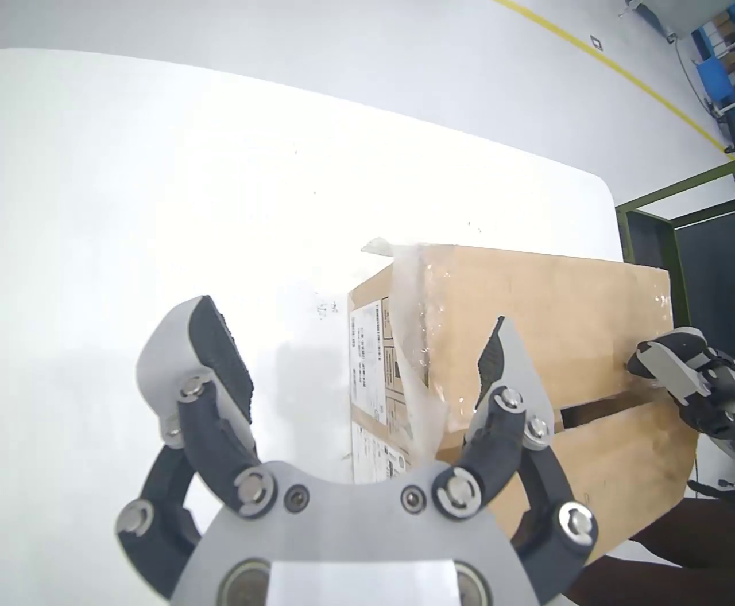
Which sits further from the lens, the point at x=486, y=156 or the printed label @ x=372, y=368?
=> In this photo, of the printed label @ x=372, y=368 and the point at x=486, y=156, the more distant one is the point at x=486, y=156.
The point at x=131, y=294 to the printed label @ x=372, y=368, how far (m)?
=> Taking depth into account, the point at x=131, y=294 and the printed label @ x=372, y=368 are 0.241 m apart.
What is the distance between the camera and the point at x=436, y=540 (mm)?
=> From the viewpoint of this photo, the point at x=436, y=540 is 50 mm away.
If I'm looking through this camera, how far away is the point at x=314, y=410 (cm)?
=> The range from the camera to the point at x=314, y=410 is 29.7 cm.
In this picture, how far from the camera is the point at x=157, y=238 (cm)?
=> The point at x=157, y=238 appears at a camera distance of 26.8 cm.
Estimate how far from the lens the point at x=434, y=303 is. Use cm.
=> Looking through the camera, the point at x=434, y=303 is about 16.8 cm away.
